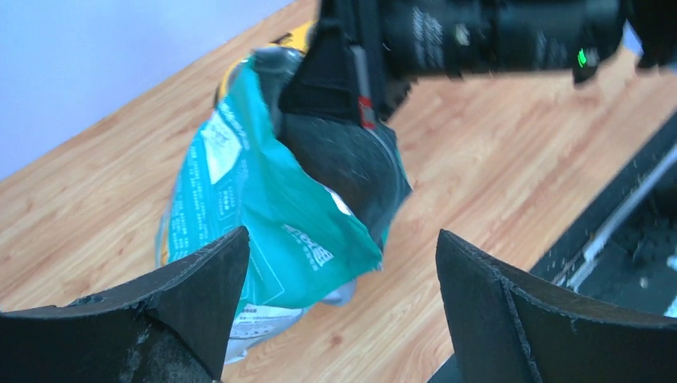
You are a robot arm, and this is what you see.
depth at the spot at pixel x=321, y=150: 28.1 centimetres
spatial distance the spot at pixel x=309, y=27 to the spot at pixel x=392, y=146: 49.4 centimetres
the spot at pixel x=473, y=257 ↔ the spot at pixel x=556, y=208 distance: 50.9 centimetres
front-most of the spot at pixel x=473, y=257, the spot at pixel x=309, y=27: the spot at pixel x=473, y=257
